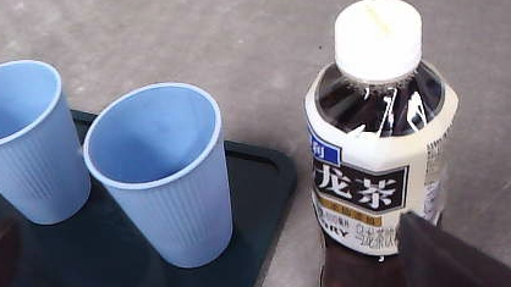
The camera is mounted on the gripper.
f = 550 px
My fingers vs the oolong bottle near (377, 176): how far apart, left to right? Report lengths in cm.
Right: 6.6 cm.

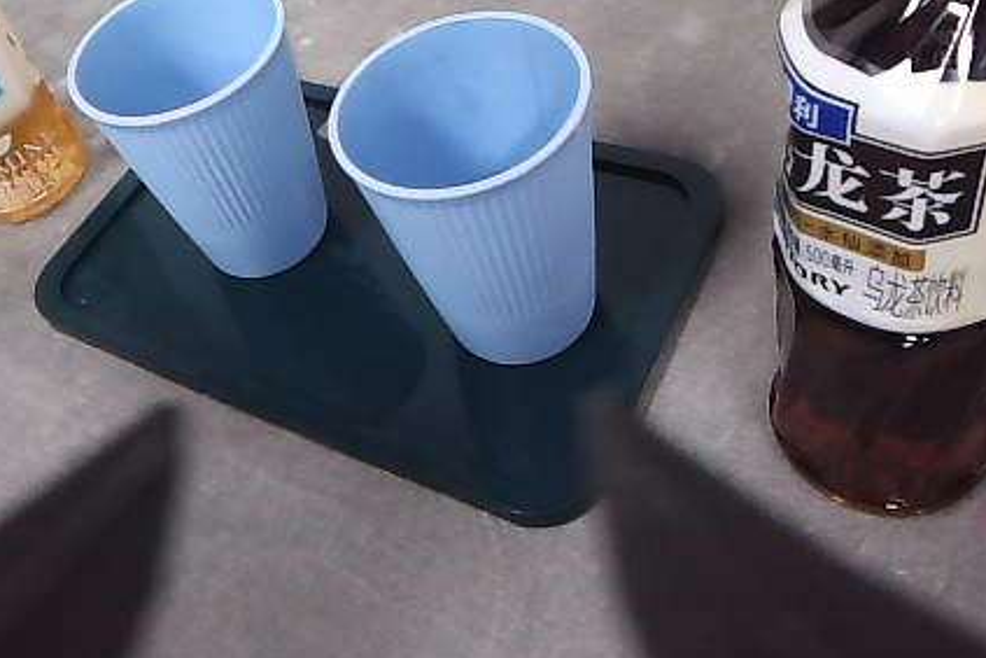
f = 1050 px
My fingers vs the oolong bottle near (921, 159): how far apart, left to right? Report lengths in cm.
Right: 10.7 cm.

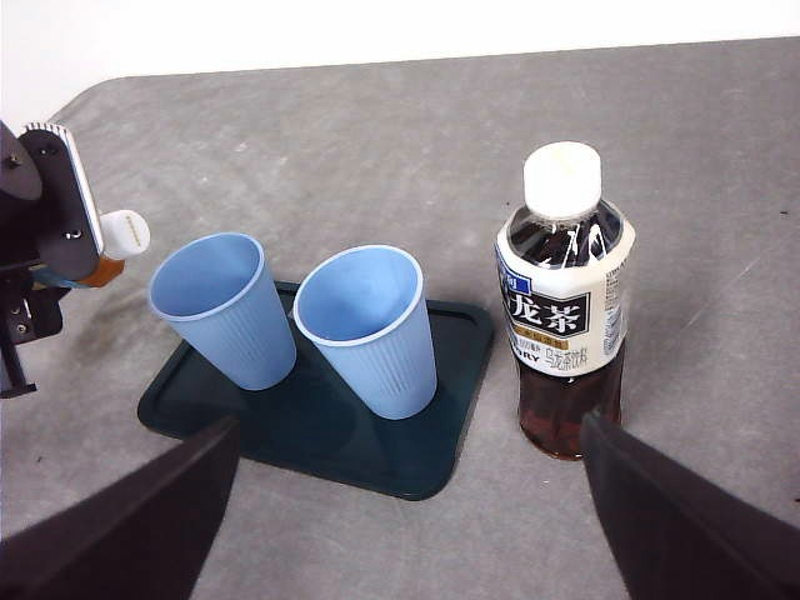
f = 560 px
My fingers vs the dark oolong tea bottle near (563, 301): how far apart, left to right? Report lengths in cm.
Right: 6.6 cm.

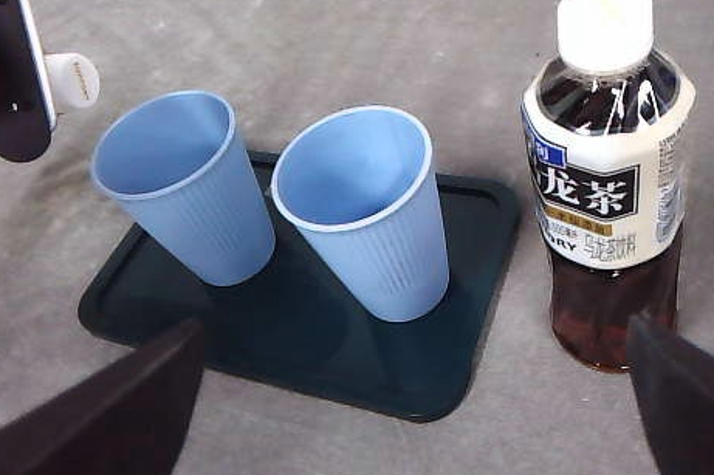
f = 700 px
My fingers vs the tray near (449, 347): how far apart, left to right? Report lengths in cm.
Right: 1.9 cm.

